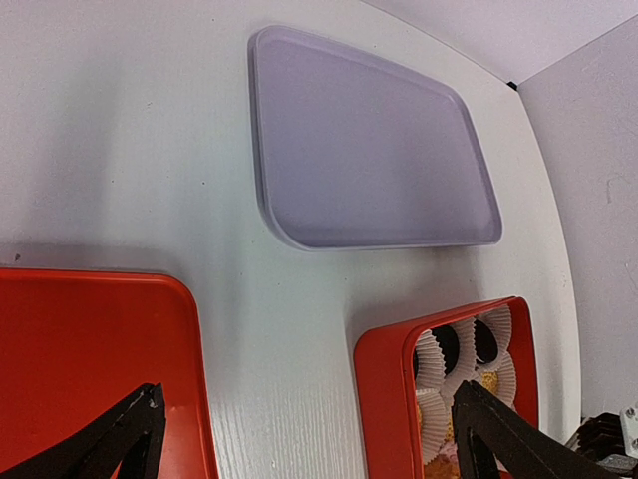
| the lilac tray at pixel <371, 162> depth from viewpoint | 306 mm |
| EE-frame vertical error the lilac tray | Up: 17 mm |
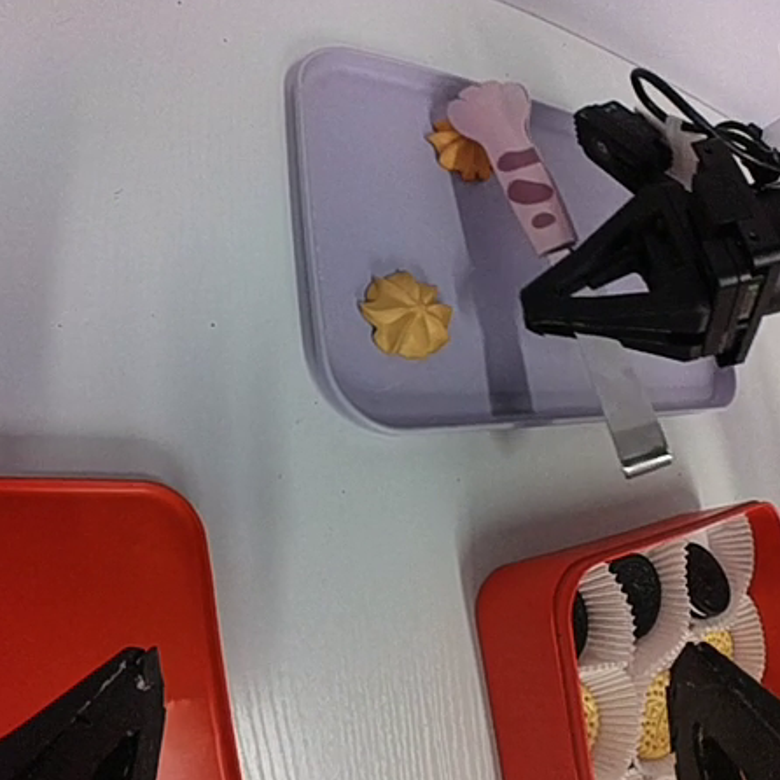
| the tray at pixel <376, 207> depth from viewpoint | 290 mm |
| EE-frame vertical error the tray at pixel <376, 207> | Up: 44 mm |
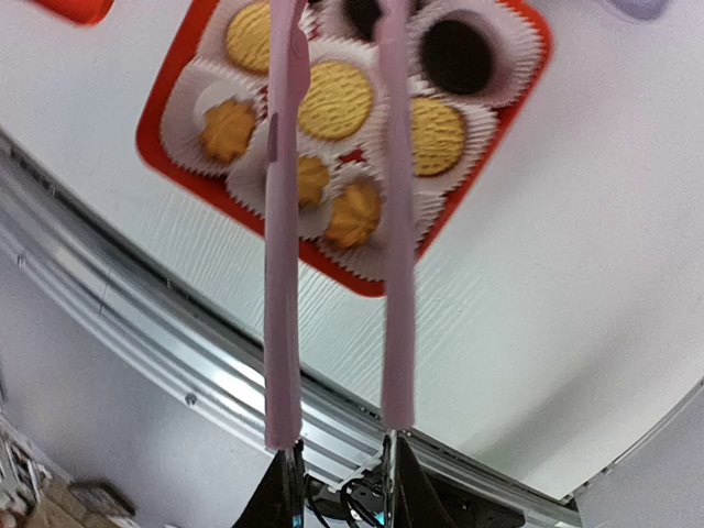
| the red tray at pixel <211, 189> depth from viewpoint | 220 mm |
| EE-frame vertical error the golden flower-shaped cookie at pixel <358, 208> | Up: 20 mm |
